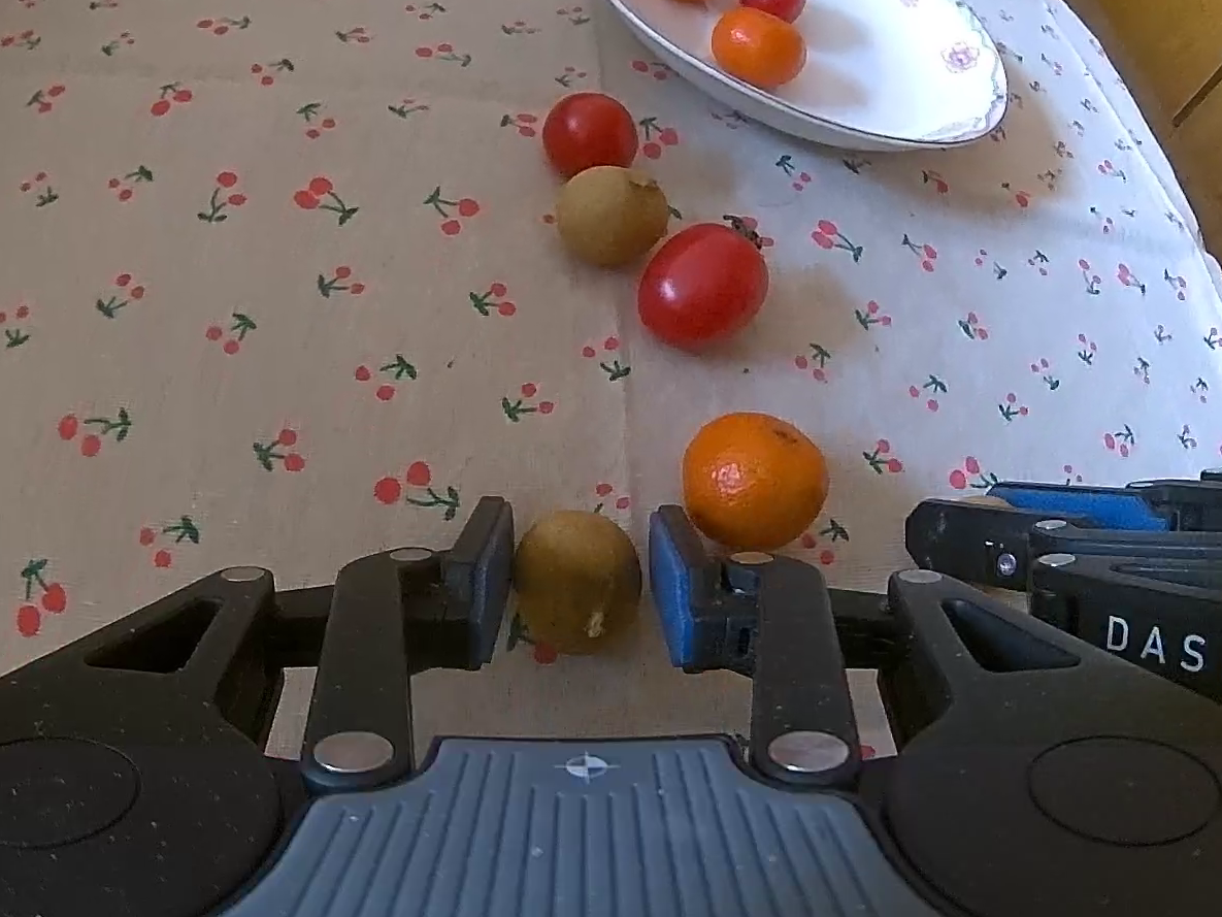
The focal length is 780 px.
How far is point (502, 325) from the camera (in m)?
0.20
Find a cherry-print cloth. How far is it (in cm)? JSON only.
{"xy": [195, 269], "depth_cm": 18.5}
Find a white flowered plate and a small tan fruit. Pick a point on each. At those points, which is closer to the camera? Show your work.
White flowered plate: pixel (899, 60), depth ≈ 30.4 cm
Small tan fruit: pixel (614, 214), depth ≈ 20.0 cm
Depths: 20.0 < 30.4
Closer: small tan fruit
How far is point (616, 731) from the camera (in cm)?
15.4
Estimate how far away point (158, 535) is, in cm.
15.0
